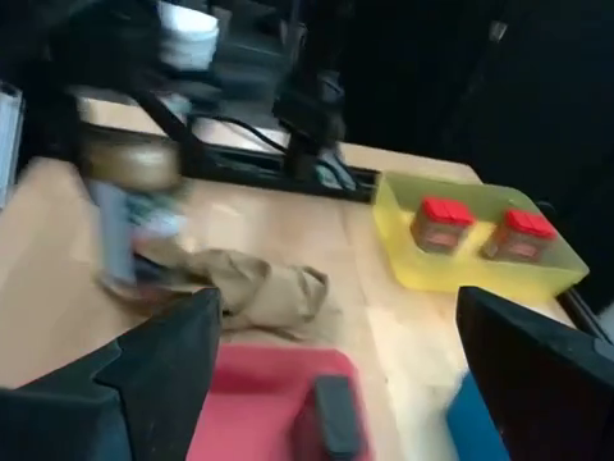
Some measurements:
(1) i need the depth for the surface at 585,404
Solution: roughly 6.3cm
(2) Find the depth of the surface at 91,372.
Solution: roughly 6.1cm
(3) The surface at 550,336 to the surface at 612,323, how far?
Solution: roughly 231.5cm
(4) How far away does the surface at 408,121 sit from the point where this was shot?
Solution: roughly 132.9cm
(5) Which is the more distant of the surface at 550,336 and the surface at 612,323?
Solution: the surface at 612,323
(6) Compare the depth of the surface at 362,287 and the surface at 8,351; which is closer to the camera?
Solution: the surface at 8,351
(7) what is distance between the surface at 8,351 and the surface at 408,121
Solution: roughly 123.4cm
